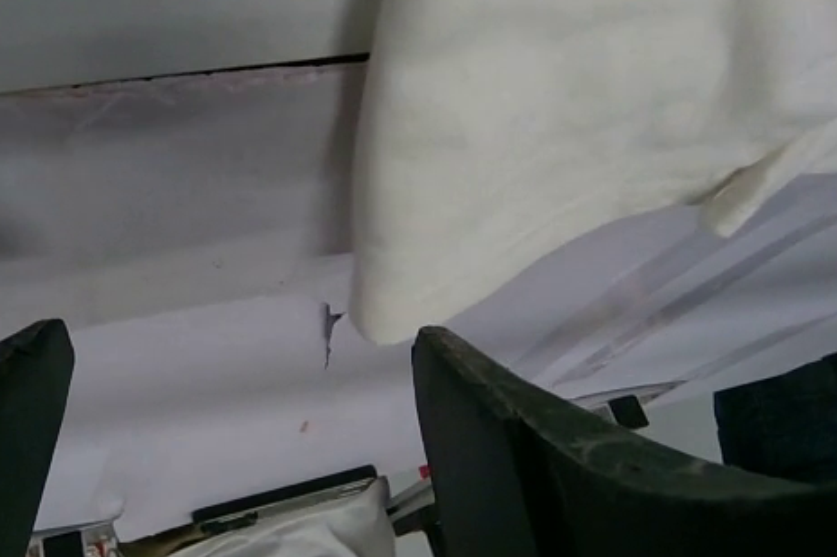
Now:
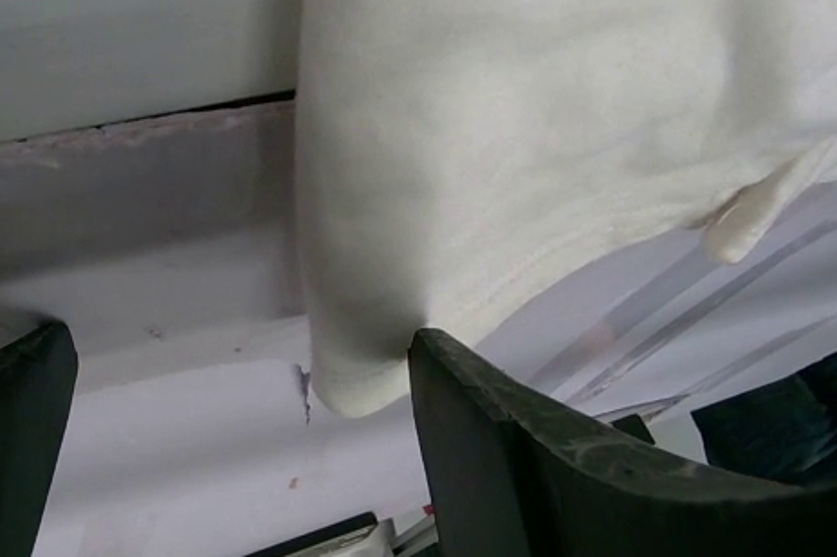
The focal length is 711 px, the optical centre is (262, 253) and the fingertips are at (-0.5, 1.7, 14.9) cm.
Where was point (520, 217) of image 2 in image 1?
[540, 178]
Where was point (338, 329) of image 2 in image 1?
[374, 275]
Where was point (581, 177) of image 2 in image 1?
[595, 147]
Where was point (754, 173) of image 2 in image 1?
[748, 157]
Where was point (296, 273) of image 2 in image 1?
[348, 220]
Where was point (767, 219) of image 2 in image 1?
[756, 199]
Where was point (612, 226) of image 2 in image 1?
[619, 195]
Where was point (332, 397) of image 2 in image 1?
[366, 324]
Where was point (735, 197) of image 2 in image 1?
[730, 177]
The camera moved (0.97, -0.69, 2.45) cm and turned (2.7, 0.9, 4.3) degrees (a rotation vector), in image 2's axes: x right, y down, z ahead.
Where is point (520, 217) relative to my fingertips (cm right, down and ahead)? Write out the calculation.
In image 1: (540, 178)
Lens distortion: small
With the camera's turn undone = (540, 178) rotated by (-2.7, -0.9, -4.3) degrees = (521, 192)
Parallax in y = 192 - 217 = -25 px
Pixels from centre = 192 - 253 = -61 px
Depth = (focal length · move down - pixels from centre · move ahead) / parallax = (711 · (-0.69) - (-61) · 2.45) / (-25) = (-490.59 - (-149.45)) / (-25) = -341.14 / (-25) = 13.6 cm
Right of the camera = (x - centre x) · depth / focal length = (520 - 262) · 13.6 / 711 = 4.9 cm
Down from the camera = (y - centre y) · depth / focal length = (217 - 253) · 13.6 / 711 = -0.7 cm
Offset = (right, down, depth) - fingertips = (4.9, -0.7, 13.6) - (-0.5, 1.7, 14.9) = (5.4, -2.4, -1.3) cm
Would closing now pinch that exact spot? no
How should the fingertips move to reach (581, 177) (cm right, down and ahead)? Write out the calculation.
In image 1: (595, 147)
Lens distortion: small
With the camera's turn undone = (595, 147) rotated by (-2.7, -0.9, -4.3) degrees = (572, 158)
Parallax in y = 158 - 177 = -19 px
Pixels from centre = 158 - 253 = -95 px
Depth = (focal length · move down - pixels from centre · move ahead) / parallax = (711 · (-0.69) - (-95) · 2.45) / (-19) = (-490.59 - (-232.75)) / (-19) = -257.84 / (-19) = 13.6 cm
Right of the camera = (x - centre x) · depth / focal length = (581 - 262) · 13.6 / 711 = 6.1 cm
Down from the camera = (y - centre y) · depth / focal length = (177 - 253) · 13.6 / 711 = -1.5 cm
Offset = (right, down, depth) - fingertips = (6.1, -1.5, 13.6) - (-0.5, 1.7, 14.9) = (6.6, -3.2, -1.3) cm
Would closing now pinch that exact spot? no
